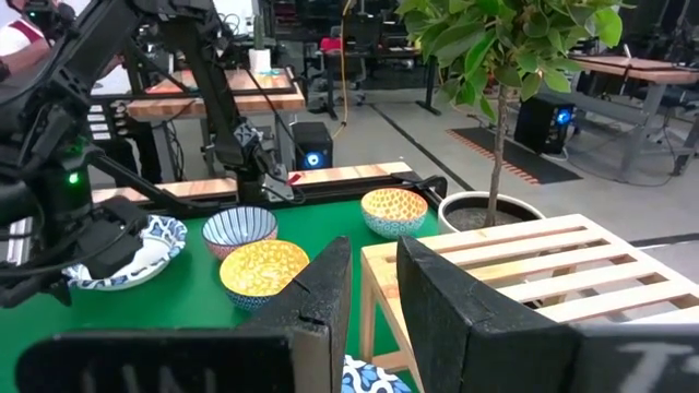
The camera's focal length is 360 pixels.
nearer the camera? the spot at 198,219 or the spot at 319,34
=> The spot at 198,219.
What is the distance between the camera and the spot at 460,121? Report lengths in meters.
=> Approximately 4.61 m.
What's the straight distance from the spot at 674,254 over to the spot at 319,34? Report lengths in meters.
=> Approximately 4.41 m.
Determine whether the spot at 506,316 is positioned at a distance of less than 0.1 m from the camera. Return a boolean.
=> True
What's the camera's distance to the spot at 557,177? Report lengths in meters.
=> Approximately 3.01 m.
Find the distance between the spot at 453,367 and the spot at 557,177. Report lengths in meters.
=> Approximately 3.43 m.
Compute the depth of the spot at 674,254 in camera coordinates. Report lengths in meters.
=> Approximately 2.03 m.
